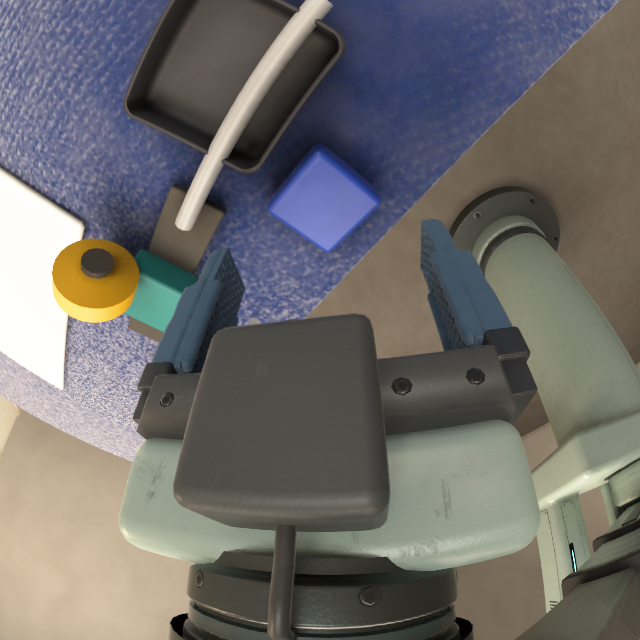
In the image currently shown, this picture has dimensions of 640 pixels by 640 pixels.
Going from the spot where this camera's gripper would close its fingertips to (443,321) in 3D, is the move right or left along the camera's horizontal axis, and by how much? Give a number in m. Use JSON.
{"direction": "right", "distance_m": 0.047}

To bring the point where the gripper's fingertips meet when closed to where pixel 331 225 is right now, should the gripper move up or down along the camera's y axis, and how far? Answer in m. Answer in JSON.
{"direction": "up", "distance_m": 0.024}

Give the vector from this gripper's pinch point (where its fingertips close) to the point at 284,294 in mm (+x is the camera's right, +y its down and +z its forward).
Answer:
(-32, 12, 94)

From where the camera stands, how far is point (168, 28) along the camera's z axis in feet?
0.317

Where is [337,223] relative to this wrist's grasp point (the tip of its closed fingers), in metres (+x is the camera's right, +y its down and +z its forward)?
(0.007, -0.024, 0.025)

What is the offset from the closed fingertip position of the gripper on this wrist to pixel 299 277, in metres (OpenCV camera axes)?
(-0.019, 0.000, 0.082)

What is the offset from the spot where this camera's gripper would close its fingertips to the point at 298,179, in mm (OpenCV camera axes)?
(-15, -45, 6)

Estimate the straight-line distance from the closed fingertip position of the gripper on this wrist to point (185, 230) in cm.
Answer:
9.1

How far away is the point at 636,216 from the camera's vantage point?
824 mm

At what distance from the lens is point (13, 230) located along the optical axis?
0.182 metres

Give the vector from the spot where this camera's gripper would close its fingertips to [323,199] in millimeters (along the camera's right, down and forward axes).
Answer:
(-1, -36, 14)

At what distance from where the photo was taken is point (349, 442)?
0.129ft

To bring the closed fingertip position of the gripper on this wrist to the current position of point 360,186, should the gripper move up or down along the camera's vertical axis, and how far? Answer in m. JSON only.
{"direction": "up", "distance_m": 0.042}

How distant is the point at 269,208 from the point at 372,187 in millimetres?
62

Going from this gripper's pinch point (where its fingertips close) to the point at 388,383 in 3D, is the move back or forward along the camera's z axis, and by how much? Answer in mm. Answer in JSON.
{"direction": "back", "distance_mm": 85}

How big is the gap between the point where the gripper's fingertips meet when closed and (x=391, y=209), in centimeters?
7.2

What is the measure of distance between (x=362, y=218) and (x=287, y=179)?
0.050 m

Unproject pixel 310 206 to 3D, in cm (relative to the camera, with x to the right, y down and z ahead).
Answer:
(-0.5, -6.5, 17.3)

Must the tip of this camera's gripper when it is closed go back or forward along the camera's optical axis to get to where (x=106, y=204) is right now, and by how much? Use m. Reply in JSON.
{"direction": "forward", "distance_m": 0.032}

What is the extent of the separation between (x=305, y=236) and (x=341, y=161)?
5.1 centimetres
